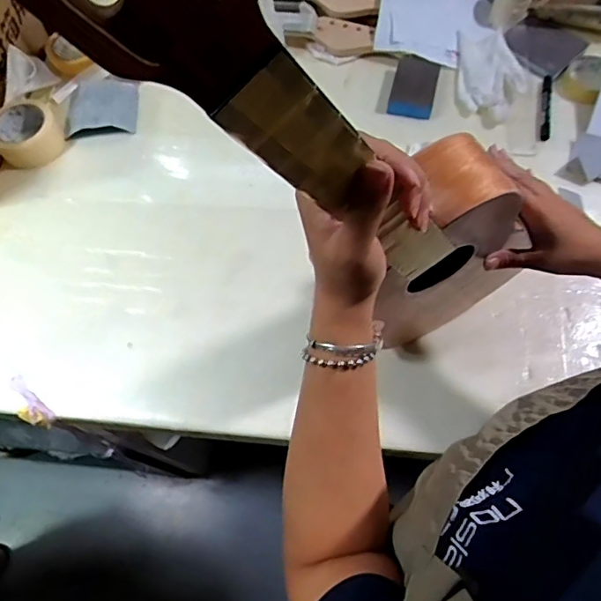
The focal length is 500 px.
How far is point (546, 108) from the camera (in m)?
0.733
